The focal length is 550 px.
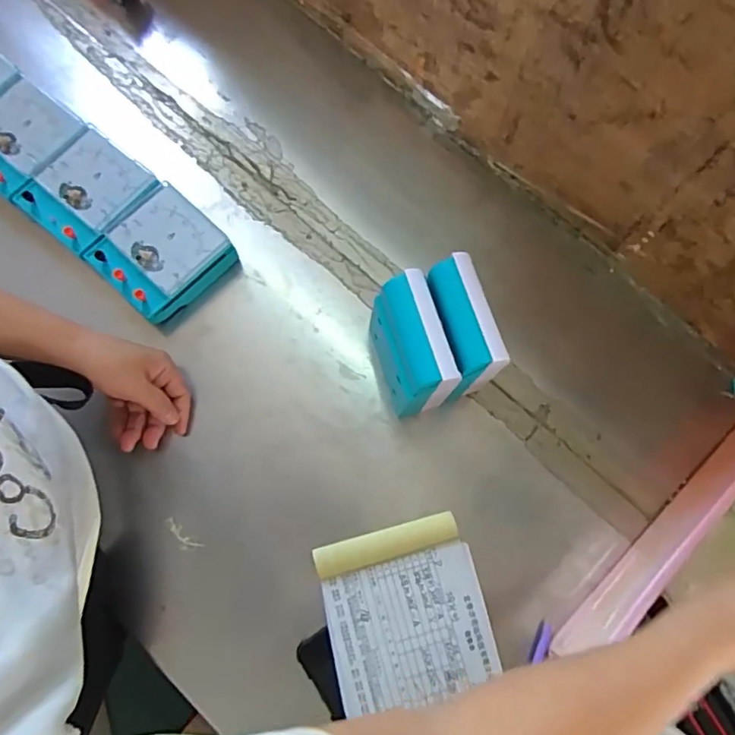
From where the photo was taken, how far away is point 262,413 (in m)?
0.539

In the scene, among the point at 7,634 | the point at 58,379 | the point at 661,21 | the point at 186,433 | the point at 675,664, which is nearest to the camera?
the point at 7,634

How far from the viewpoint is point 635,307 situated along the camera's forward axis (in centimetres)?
59.2

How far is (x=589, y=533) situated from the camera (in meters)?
0.530

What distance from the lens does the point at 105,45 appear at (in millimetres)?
660

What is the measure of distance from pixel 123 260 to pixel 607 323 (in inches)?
19.83

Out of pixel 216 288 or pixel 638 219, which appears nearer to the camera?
pixel 638 219

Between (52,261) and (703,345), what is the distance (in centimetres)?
68.9

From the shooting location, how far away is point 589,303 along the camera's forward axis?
598 millimetres

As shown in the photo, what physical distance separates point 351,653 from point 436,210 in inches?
17.80

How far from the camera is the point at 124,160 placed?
584 mm

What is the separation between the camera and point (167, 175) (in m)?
0.614

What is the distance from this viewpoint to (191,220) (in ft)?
1.831

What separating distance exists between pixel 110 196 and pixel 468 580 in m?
0.513

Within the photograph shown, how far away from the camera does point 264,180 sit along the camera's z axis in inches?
24.40

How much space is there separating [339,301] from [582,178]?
0.886 feet

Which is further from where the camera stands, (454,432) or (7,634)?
(454,432)

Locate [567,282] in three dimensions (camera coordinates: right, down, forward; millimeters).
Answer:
(218, -93, 603)

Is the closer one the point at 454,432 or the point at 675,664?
the point at 675,664

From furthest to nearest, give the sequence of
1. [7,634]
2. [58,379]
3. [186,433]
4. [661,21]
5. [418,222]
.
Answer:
[418,222]
[186,433]
[58,379]
[661,21]
[7,634]

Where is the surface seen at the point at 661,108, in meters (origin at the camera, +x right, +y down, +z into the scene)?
(0.232, -0.204, 0.436)

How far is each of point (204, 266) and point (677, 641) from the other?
49.2 centimetres

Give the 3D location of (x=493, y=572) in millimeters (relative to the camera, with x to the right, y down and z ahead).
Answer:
(118, 193, 519)
